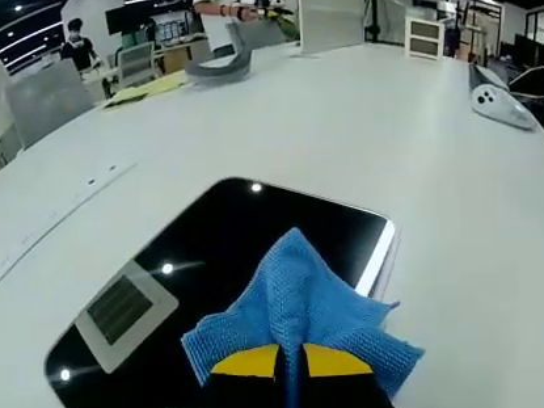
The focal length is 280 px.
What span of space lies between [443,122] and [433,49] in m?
0.94

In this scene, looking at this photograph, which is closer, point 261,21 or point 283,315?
point 283,315

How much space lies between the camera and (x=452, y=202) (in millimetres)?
205

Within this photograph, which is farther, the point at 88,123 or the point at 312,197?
the point at 88,123

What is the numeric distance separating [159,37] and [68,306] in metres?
6.18

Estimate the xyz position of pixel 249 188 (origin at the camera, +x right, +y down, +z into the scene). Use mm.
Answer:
(-19, -13, 236)

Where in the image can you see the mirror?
[203, 256]

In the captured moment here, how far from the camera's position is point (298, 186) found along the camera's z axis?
0.788 ft

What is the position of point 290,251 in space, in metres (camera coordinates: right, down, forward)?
(0.010, 0.025, 0.148)

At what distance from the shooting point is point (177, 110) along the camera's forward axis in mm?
483

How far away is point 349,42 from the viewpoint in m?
1.16

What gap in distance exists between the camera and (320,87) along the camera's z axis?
0.50 metres

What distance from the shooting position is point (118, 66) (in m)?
2.21

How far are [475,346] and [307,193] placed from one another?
16.7 cm

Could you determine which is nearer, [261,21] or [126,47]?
[261,21]

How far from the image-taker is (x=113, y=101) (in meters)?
0.65

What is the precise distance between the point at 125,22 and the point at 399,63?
3731 millimetres

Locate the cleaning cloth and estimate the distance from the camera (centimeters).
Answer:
[302,297], 13.1 centimeters

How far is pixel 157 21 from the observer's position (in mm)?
4524
